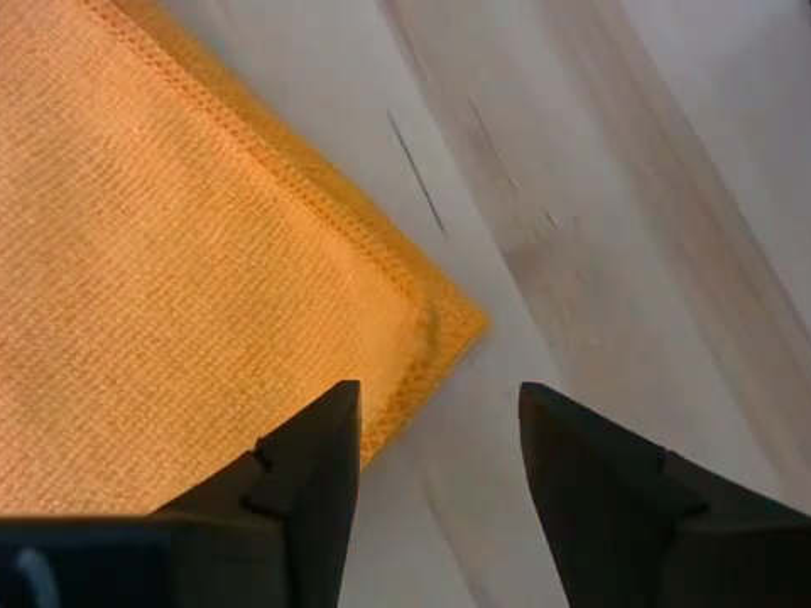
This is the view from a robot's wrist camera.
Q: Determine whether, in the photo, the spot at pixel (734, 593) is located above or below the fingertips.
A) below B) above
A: A
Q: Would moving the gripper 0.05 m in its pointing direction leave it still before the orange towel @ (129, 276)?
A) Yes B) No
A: B
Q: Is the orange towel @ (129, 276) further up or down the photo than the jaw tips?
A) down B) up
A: B
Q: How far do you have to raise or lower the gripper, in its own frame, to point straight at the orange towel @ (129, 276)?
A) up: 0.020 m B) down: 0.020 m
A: A
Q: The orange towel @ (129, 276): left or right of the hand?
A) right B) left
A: B
